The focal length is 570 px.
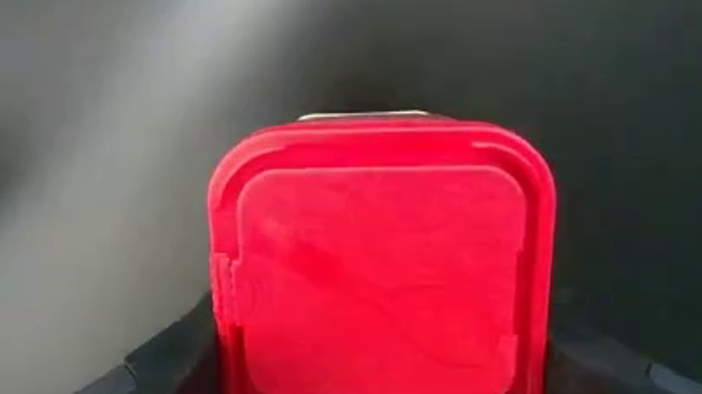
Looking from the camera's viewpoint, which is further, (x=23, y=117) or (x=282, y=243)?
(x=23, y=117)

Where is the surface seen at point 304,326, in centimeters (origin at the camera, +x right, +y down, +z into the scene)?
(-0.7, 1.8, 7.7)

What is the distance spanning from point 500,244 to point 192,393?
0.044 m

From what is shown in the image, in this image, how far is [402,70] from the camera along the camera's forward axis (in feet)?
0.707

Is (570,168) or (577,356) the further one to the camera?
(570,168)

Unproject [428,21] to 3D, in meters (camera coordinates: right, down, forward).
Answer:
(0.028, -0.064, 0.211)

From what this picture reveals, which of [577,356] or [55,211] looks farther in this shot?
[55,211]

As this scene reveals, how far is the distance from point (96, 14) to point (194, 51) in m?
0.037

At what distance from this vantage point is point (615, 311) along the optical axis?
0.252 m

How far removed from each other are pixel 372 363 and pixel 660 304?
0.718 ft

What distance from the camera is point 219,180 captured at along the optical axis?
0.248 ft

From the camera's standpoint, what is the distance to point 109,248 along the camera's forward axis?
0.227 meters

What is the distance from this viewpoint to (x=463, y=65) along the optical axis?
21.6 centimetres

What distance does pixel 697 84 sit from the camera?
0.225 m

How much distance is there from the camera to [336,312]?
7.7 cm

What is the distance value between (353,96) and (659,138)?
4.76 inches

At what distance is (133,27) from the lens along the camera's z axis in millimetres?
204

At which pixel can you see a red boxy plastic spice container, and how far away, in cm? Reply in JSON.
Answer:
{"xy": [379, 321], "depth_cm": 7.7}
